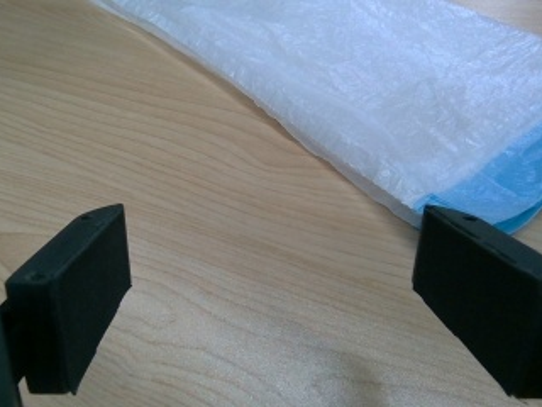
the bag near (388, 83) depth from viewpoint - 0.246 m
pixel (199, 119) depth - 0.219 m
pixel (359, 263) distance from viewpoint - 0.152 m
3D dist pixel (273, 365) to the bag near (388, 83) - 0.195 m
pixel (295, 43) depth estimate - 0.291 m
pixel (447, 299) z-depth - 0.090 m
range to pixel (90, 112) - 0.222 m
